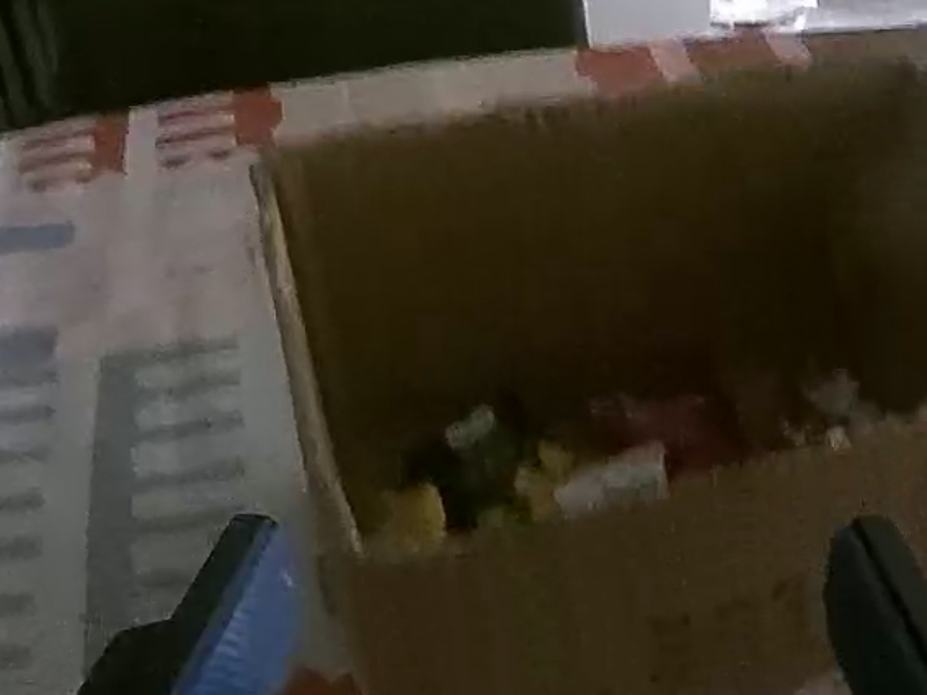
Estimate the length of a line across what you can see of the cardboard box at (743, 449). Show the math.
Real size: about 19.6 cm
Endpoints: (686, 85), (781, 686)
Apparent size = sqrt((781 - 686)^2 + (686 - 85)^2) = 608 px
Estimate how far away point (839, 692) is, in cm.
31.8
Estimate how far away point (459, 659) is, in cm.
22.3
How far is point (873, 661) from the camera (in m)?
0.099
